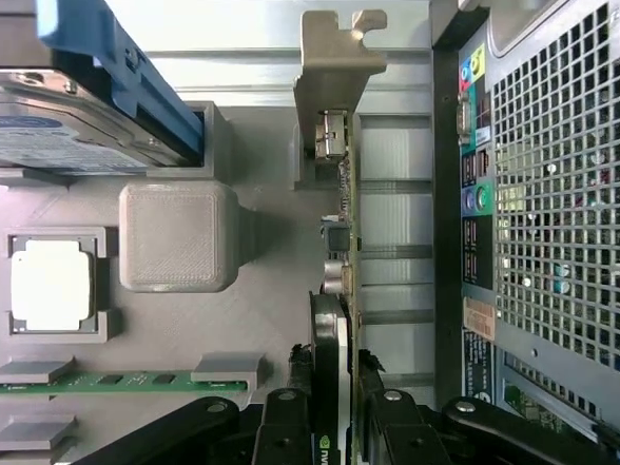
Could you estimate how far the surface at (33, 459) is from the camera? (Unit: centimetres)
21.8 cm
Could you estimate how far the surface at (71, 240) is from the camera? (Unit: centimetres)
23.1 cm
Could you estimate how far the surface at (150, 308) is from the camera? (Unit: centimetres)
24.4 cm
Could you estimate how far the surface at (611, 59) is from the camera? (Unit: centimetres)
12.2 cm
